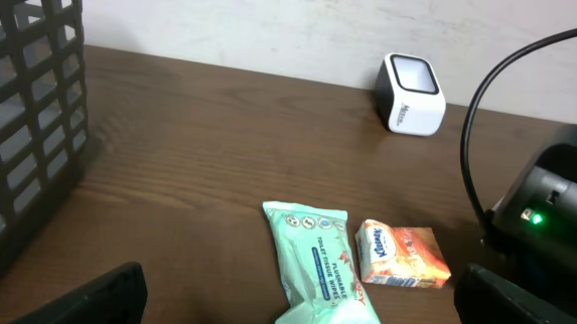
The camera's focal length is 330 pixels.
Work out how far the spot at pixel (x=235, y=95) is from the spot at pixel (x=264, y=29). In metres, please. Roughly is fine.

Close to 0.14 metres.

Tell me how far it is between the spot at pixel (x=192, y=246) and the spot at pixel (x=466, y=96). In metres, please. Roughly is fine.

About 0.60 metres, straight-line.

What's the distance from my viewpoint to the spot at pixel (x=466, y=96)? In metres, please. Roughly is fine.

It's roughly 0.64 metres from the lens.

